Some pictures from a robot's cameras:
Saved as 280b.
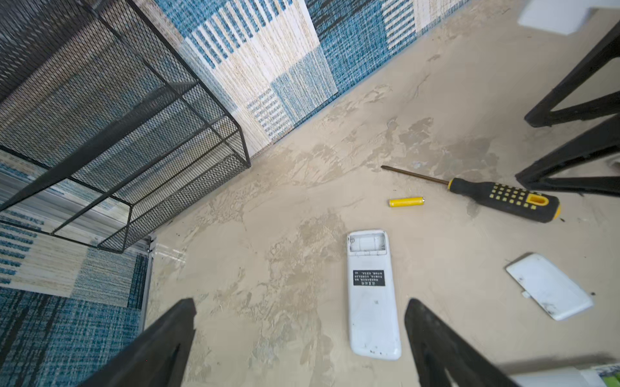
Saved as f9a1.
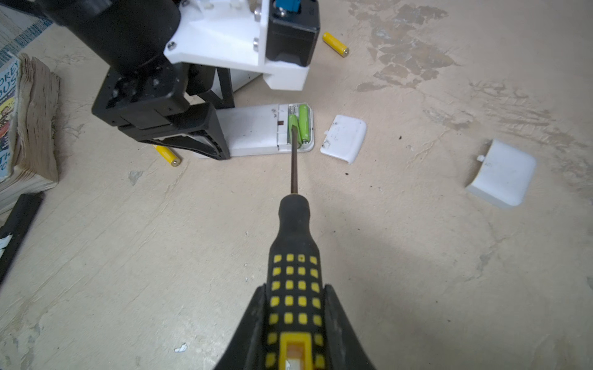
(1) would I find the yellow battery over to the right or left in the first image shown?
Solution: Right.
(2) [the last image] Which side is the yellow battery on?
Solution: Left.
